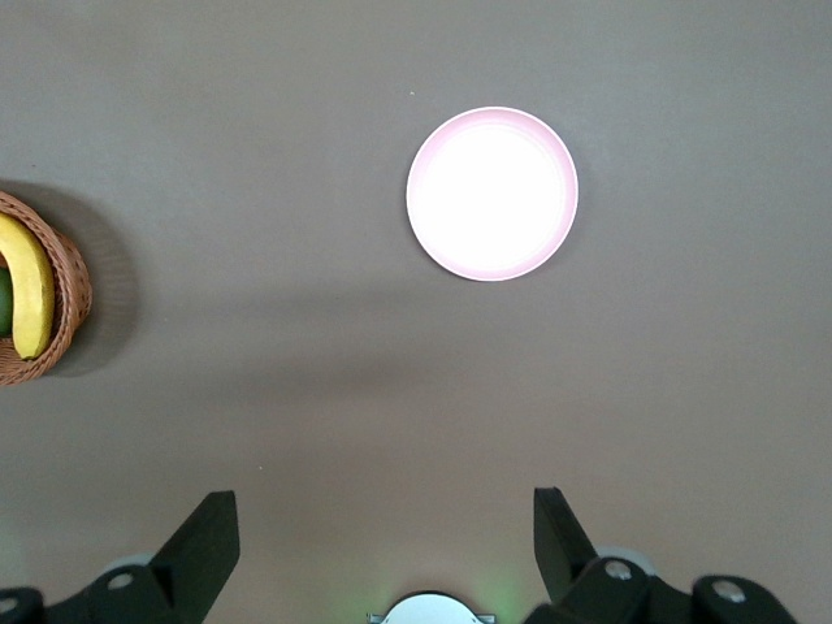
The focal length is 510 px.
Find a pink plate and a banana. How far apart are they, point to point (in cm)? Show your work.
Pink plate: at (493, 194), depth: about 59.1 cm
Banana: at (29, 299), depth: about 59.8 cm
Difference in the image plane: about 56.9 cm
Depth difference = 59.8 - 59.1 = 0.7 cm
Straight-line distance = sqrt(difference in the image plane^2 + depth difference^2) = sqrt(56.9^2 + 0.7^2) = 56.9 cm
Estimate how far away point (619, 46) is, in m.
0.561
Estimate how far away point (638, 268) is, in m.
0.608
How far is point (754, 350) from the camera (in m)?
0.620
